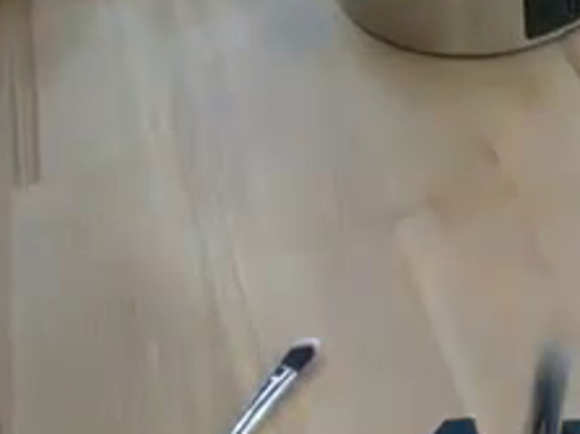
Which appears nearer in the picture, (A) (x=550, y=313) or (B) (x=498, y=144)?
(A) (x=550, y=313)

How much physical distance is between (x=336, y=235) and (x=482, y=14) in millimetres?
109

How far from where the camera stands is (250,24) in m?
0.389

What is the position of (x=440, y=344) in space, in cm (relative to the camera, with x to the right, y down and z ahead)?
(4.7, 4.0, 25.7)

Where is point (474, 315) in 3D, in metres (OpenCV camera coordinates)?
(0.059, 0.031, 0.262)

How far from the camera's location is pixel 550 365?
243 mm

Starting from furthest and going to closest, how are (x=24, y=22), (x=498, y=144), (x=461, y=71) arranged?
(x=24, y=22) → (x=461, y=71) → (x=498, y=144)

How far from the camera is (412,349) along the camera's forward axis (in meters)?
0.259

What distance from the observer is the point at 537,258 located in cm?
27.1

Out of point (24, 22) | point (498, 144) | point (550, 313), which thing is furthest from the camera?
point (24, 22)

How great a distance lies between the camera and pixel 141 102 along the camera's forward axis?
368 millimetres

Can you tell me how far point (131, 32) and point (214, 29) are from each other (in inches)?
1.52

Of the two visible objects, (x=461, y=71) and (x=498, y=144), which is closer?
(x=498, y=144)

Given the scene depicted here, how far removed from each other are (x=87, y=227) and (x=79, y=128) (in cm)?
5.7

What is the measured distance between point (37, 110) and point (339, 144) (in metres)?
0.132

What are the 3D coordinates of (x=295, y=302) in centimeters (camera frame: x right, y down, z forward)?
(0.3, 2.9, 28.2)

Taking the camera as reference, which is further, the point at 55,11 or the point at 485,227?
the point at 55,11

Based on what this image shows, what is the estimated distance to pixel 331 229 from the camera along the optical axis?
0.982ft

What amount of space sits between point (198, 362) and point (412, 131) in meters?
0.119

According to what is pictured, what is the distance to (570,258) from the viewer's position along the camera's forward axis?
268mm

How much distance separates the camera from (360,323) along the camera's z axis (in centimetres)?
27.0

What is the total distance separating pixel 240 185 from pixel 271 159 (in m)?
0.016

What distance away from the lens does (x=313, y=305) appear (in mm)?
279
